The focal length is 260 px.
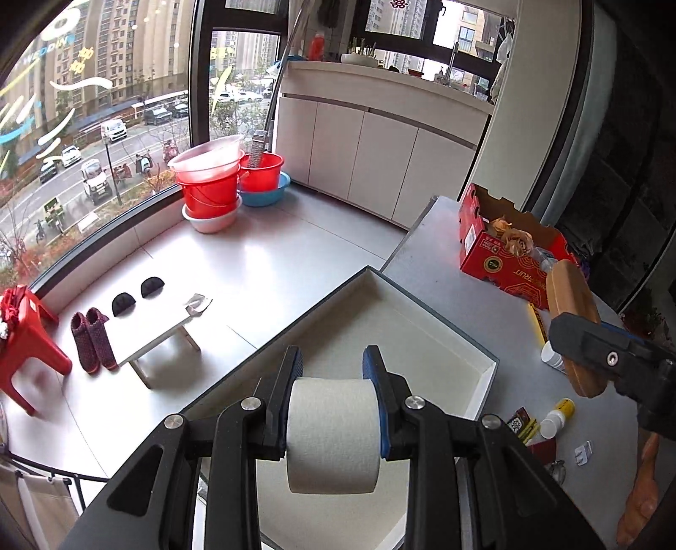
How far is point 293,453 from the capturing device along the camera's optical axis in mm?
69

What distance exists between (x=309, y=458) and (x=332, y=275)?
1.07 meters

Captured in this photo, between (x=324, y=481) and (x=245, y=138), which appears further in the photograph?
(x=245, y=138)

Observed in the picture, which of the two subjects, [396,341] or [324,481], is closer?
[324,481]

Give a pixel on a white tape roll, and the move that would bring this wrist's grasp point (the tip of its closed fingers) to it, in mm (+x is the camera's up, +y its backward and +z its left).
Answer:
[333,432], offset (-10, 57, -1)

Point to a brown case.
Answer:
[571, 304]

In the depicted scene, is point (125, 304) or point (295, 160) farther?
point (295, 160)

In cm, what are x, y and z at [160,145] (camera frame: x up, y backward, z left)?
(74.5, -98.1, 88.8)

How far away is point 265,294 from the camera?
101.5cm

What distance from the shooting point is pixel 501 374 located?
28.1 centimetres

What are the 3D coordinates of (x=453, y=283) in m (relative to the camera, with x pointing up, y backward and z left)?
(0.008, -0.389, -0.198)

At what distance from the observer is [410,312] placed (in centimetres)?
31.1

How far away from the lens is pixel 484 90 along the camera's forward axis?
1005 millimetres

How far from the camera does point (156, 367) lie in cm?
71.9

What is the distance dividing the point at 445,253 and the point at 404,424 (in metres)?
0.42

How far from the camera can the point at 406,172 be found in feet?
3.81

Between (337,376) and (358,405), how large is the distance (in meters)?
0.18

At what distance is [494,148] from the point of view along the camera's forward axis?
0.76 m

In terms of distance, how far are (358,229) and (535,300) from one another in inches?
43.57
